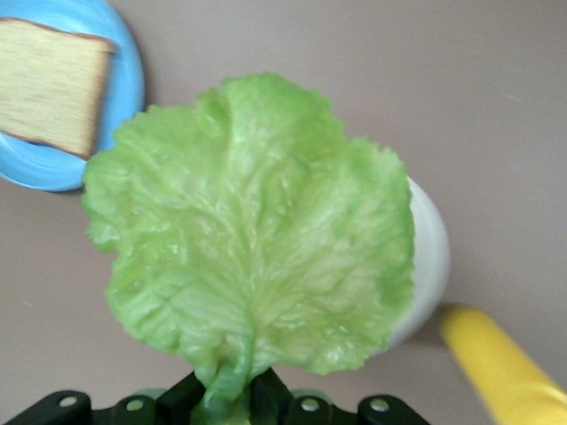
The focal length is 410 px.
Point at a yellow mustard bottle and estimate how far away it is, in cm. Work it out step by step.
Position in the image: (515, 387)
Endpoints: (495, 422), (544, 371)
Size in pixels = sqrt((544 - 495)^2 + (422 - 371)^2) = 71 px
Real size: about 4.8 cm
Distance from the camera = focal length * real size / size in pixels = 410 * 4.8 / 71 = 27.7 cm
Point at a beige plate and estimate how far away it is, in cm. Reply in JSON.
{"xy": [430, 254], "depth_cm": 39.8}
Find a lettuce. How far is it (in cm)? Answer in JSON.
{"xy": [254, 232], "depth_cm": 12.7}
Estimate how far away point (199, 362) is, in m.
0.132
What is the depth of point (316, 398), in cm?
11.6
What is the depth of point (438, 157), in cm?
38.2
